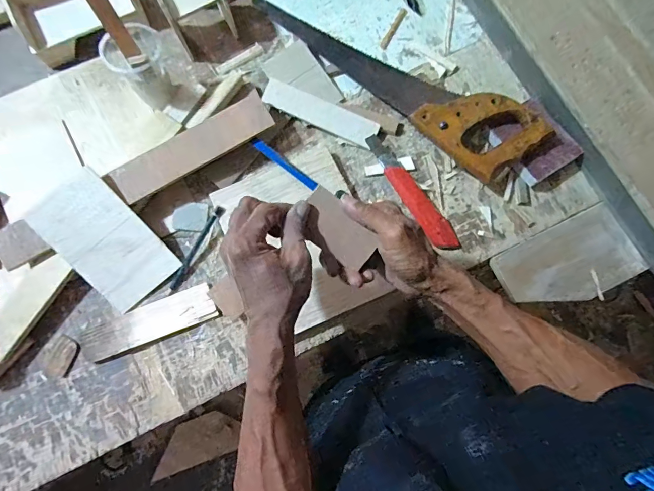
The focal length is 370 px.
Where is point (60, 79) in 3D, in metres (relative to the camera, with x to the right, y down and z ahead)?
(-0.395, -0.246, 0.543)

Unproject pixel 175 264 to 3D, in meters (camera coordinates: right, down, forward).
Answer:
(-0.194, 0.024, 0.472)

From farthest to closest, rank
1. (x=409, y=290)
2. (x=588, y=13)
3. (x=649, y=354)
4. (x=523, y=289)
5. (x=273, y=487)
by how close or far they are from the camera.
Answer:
1. (x=649, y=354)
2. (x=588, y=13)
3. (x=523, y=289)
4. (x=409, y=290)
5. (x=273, y=487)

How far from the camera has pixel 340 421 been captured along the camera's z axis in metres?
0.403

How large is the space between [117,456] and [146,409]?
1064 millimetres

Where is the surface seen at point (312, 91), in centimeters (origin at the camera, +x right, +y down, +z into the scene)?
(-2.0, -21.4, 51.3)

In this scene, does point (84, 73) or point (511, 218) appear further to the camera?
point (84, 73)

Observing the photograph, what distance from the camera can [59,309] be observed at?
0.468 m

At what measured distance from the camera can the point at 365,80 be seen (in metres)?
0.533

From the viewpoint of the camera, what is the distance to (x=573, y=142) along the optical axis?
0.486 meters

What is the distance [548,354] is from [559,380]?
0.074 feet

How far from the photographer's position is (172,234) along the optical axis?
0.490m

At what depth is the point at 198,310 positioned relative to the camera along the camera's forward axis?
46.5 centimetres

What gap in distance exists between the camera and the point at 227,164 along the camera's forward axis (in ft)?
1.622

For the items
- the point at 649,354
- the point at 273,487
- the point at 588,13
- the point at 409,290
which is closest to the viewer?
the point at 273,487

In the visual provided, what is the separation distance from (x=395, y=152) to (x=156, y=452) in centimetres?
135.2

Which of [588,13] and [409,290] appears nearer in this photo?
[409,290]

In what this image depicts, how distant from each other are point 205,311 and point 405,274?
0.265 meters

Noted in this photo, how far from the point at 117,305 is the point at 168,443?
1024mm

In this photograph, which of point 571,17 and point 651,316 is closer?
point 571,17

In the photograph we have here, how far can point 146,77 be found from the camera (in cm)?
46.1

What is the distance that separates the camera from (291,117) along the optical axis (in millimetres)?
518

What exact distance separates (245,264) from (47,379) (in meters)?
0.359
